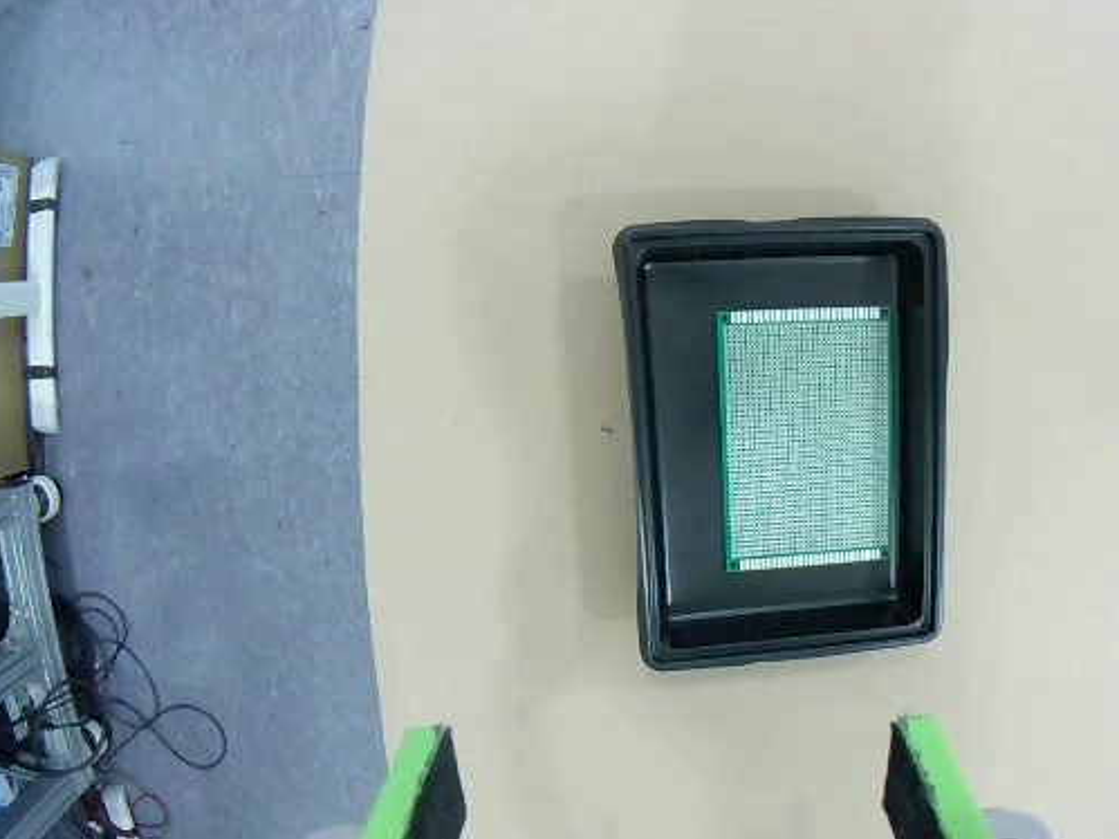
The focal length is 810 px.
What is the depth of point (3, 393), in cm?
102.6
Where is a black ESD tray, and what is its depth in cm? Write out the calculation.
Location: (685, 272)
Edges: (635, 448), (942, 427)
Size in the image = sqrt((942 - 635)^2 + (448 - 427)^2) = 308 px
Real size ≈ 13.1 cm
Distance = focal length * real size / size in the image = 810 * 13.1 / 308 = 34.5 cm
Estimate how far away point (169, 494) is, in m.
1.186
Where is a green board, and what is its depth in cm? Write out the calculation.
Location: (803, 373)
Edges: (803, 308), (813, 566)
Size in the image = sqrt((813 - 803)^2 + (566 - 308)^2) = 258 px
Real size ≈ 11.9 cm
Distance = focal length * real size / size in the image = 810 * 11.9 / 258 = 37.4 cm
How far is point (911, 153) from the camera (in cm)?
33.5
